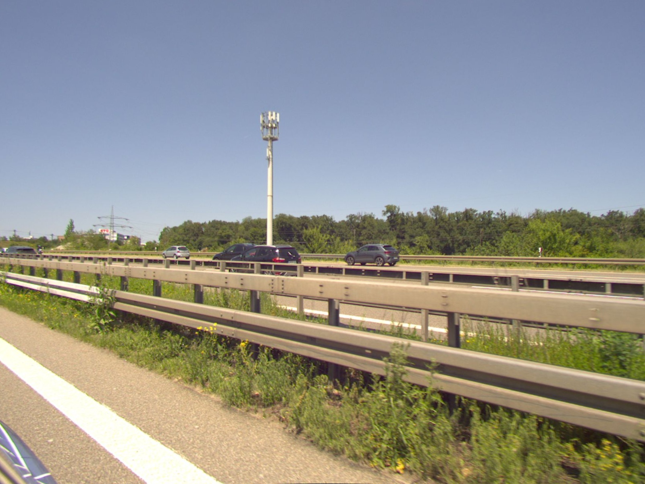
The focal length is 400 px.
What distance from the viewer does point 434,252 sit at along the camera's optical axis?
33.7 meters

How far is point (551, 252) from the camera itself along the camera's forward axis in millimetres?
27526

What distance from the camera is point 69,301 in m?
9.43

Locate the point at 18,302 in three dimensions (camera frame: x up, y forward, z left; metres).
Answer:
(-1.61, 11.16, 8.32)

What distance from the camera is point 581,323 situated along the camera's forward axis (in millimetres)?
2477

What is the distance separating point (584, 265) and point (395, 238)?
1490 cm

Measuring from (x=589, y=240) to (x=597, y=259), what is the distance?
577cm

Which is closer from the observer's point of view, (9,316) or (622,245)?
(9,316)

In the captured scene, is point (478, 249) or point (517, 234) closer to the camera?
point (517, 234)

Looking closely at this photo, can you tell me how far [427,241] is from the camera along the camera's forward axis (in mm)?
34754

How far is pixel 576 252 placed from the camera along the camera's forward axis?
2602 centimetres

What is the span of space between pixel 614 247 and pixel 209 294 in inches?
1077

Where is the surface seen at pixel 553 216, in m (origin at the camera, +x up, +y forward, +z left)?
(1.69, 27.19, -15.80)

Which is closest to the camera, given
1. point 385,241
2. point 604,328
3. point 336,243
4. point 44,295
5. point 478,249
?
point 604,328

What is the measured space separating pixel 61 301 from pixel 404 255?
20.7 m

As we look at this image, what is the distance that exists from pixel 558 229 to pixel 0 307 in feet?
98.3

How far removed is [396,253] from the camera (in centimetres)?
2704

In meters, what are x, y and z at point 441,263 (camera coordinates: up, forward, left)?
(-1.50, 28.70, -8.52)

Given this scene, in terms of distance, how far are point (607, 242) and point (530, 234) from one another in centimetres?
579

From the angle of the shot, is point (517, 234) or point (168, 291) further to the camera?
point (517, 234)

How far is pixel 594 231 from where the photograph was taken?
25543mm

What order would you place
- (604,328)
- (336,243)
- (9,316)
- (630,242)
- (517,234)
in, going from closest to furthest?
(604,328)
(9,316)
(630,242)
(517,234)
(336,243)

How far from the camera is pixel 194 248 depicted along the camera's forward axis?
4477 cm
